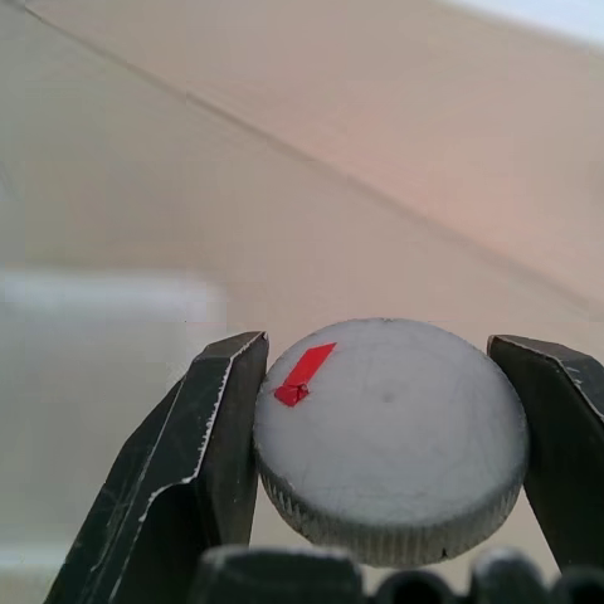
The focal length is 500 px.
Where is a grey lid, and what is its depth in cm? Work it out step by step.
Position in the image: (395, 464)
Opposite edges: (256, 442), (526, 442)
Apparent size = 526 − 256 = 270 px
Real size ≈ 4.3 cm
Depth = focal length × real size ÷ apparent size = 500 × 4.3 ÷ 270 = 8.0 cm
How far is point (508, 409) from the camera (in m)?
0.083
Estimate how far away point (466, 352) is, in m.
0.093
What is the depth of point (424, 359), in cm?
9.1
